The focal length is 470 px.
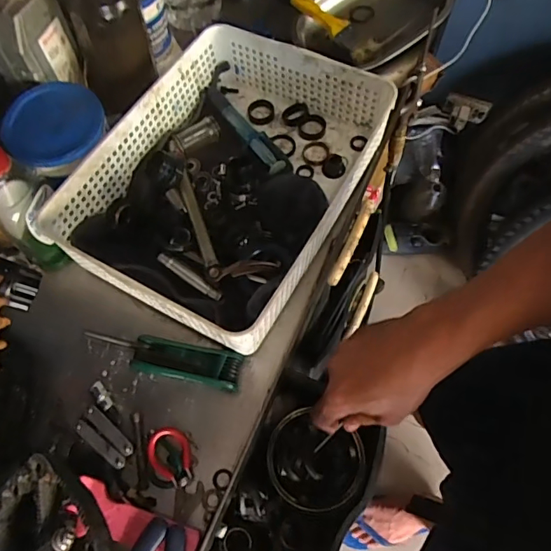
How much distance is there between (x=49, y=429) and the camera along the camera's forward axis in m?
0.44

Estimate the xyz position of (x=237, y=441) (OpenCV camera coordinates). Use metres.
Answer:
(-0.035, 0.154, 0.440)

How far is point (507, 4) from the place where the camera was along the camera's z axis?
994 millimetres

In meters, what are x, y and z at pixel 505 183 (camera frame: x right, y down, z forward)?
(0.539, -0.215, 1.110)

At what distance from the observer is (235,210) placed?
52.9 cm

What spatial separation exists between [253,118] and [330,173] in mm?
128

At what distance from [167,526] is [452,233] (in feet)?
3.90

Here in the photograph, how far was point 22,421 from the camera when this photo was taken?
440mm

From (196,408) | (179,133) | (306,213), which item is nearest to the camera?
(196,408)

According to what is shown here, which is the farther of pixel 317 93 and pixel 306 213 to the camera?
pixel 317 93

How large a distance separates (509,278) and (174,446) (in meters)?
0.32

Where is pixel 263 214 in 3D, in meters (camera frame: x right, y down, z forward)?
(-0.013, -0.066, 0.510)

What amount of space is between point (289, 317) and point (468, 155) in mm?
1027

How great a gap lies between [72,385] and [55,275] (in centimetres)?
13.4

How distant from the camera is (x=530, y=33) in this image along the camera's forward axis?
1051mm

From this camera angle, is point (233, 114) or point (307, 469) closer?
point (307, 469)

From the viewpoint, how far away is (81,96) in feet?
1.63

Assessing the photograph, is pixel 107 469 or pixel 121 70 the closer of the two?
pixel 107 469

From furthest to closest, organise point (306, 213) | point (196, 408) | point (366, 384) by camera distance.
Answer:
point (306, 213), point (196, 408), point (366, 384)

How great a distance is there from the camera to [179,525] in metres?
0.40

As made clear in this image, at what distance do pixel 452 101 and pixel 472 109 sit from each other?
0.06m

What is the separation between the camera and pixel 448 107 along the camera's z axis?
133.5cm

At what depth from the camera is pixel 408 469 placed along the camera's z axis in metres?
1.17
